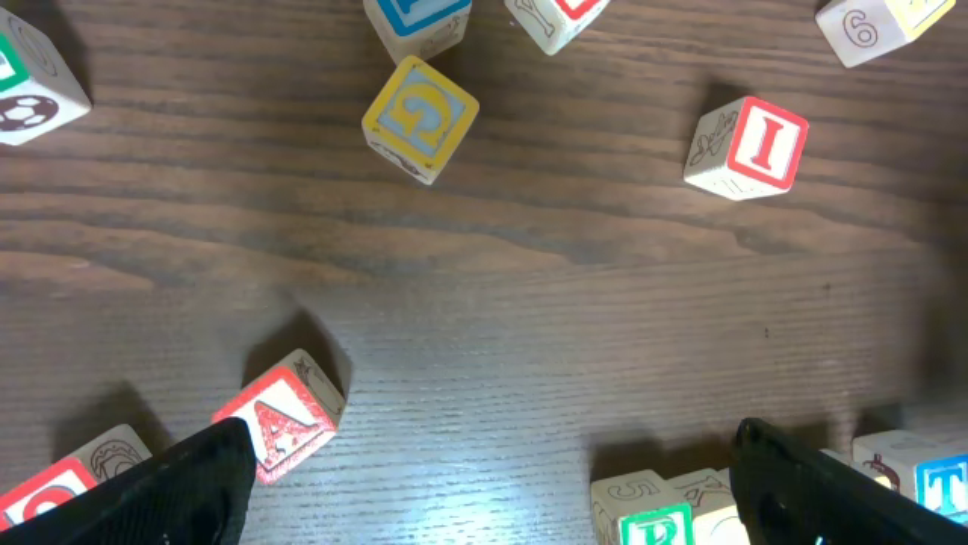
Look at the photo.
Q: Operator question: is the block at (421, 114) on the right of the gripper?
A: no
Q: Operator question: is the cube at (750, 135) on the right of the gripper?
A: yes
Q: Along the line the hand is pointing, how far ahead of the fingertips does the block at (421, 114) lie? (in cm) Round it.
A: about 10 cm
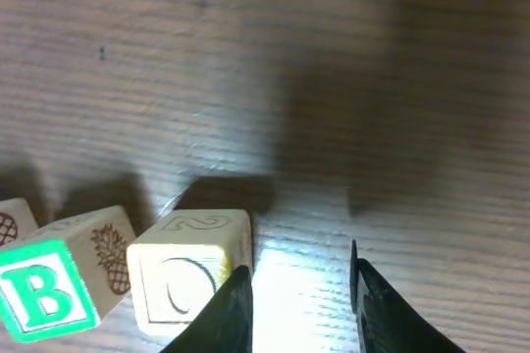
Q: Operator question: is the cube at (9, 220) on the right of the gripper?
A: no
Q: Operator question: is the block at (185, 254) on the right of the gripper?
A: no
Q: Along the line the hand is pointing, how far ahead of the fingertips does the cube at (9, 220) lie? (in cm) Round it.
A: about 2 cm
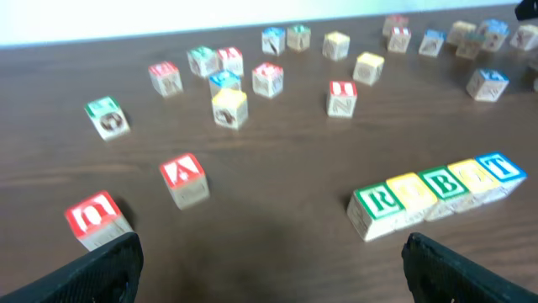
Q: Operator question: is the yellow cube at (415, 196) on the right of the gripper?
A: yes
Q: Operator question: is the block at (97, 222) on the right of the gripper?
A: no
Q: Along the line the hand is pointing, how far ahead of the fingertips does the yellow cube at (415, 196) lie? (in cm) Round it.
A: about 10 cm
